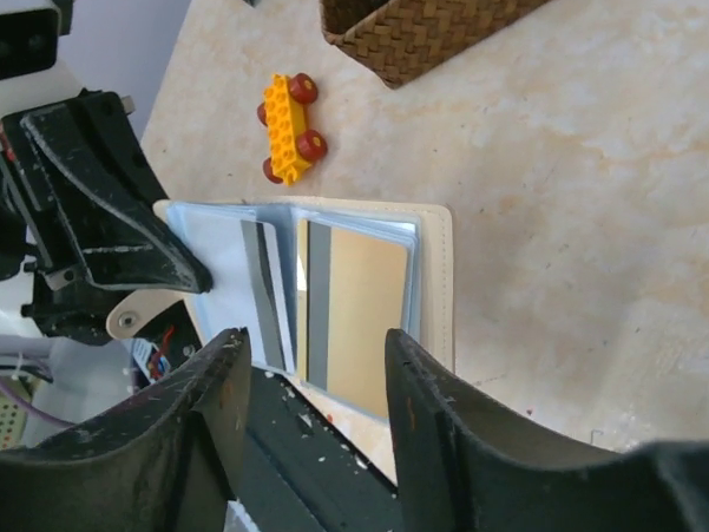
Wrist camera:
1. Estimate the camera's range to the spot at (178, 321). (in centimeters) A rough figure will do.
56 cm
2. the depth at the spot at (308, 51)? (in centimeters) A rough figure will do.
51 cm
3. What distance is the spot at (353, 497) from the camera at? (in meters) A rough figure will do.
0.38 m
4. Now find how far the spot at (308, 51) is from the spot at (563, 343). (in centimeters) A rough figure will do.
37 cm
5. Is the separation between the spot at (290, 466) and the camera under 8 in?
no
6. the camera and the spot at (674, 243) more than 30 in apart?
no
